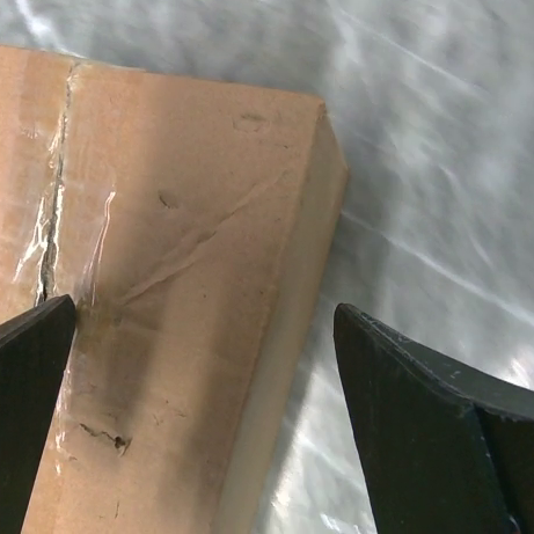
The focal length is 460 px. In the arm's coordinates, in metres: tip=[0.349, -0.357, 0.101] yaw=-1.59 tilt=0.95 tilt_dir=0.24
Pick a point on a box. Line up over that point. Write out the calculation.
Box: at (173, 200)
Spot straight below the gripper: (204, 312)
Error right in the picture ≈ -0.003 m
Error up in the picture ≈ 0.035 m
Picture right, in the arm's axes = (cos(yaw), sin(yaw)) = (cos(-1.59), sin(-1.59)) = (-0.019, -1.000)
Picture up, in the arm's axes = (-sin(yaw), cos(yaw)) = (1.000, -0.019)
Move = error right × picture right + error up × picture up = -0.003 × (-0.019, -1.000) + 0.035 × (1.000, -0.019) = (0.035, 0.002) m
New position = tip + move = (0.349, -0.357) + (0.035, 0.002) = (0.384, -0.355) m
Distance to move = √(0.035² + 0.002²) = 0.035 m
Lined up before the move (within 0.02 m)? 0.035 ≥ 0.02, so no
